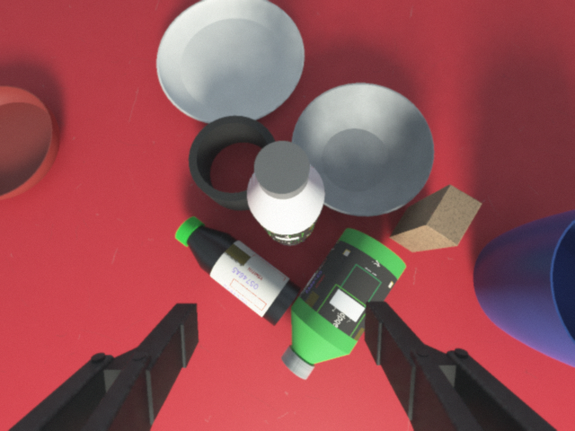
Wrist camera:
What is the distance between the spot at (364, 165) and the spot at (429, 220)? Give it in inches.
4.8

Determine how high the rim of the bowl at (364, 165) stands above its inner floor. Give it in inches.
1.4

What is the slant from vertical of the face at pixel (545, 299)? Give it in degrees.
0

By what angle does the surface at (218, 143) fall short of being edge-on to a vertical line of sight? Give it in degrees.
0

